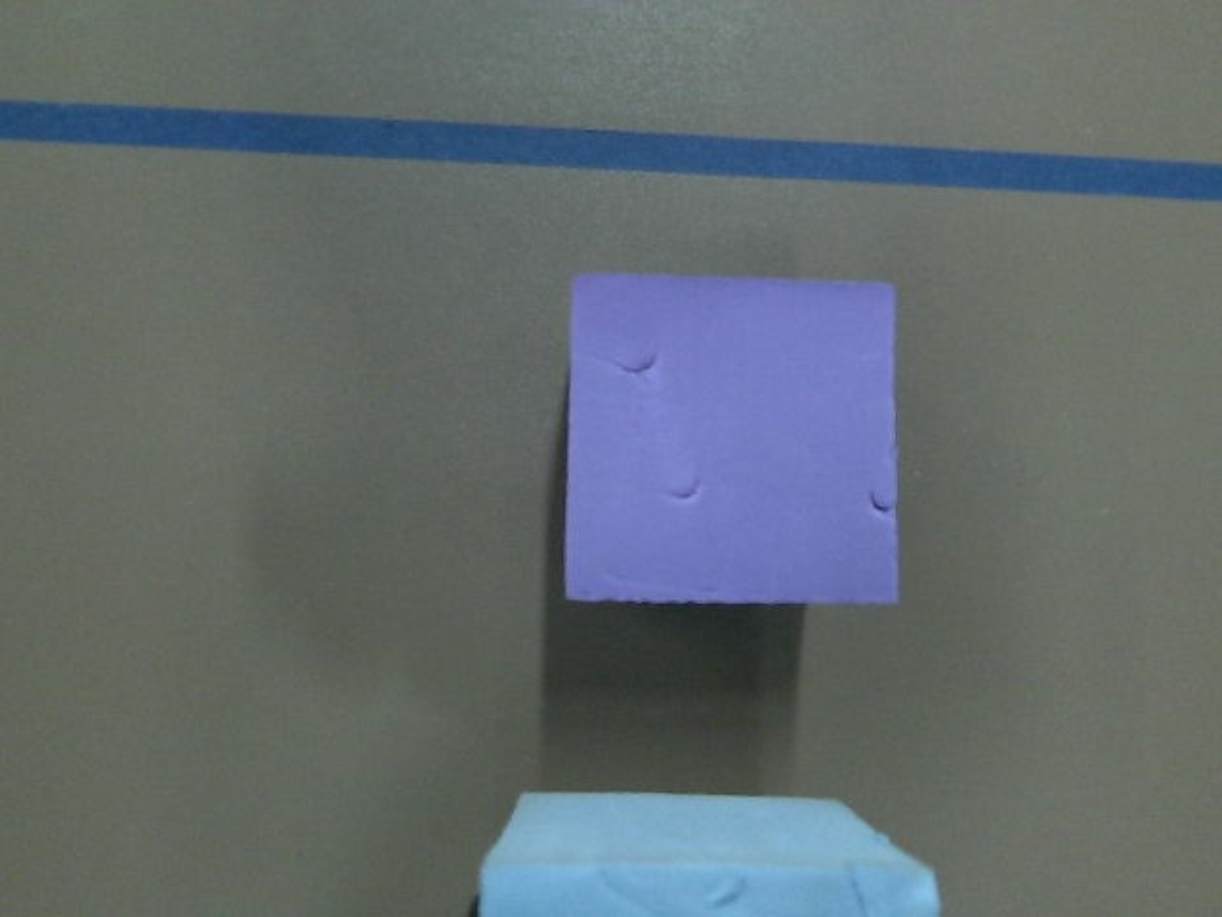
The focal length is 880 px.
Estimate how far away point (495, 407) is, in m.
0.22
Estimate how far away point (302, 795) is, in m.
0.21
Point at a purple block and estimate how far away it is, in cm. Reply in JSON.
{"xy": [732, 400], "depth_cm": 16.2}
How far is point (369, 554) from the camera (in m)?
0.22
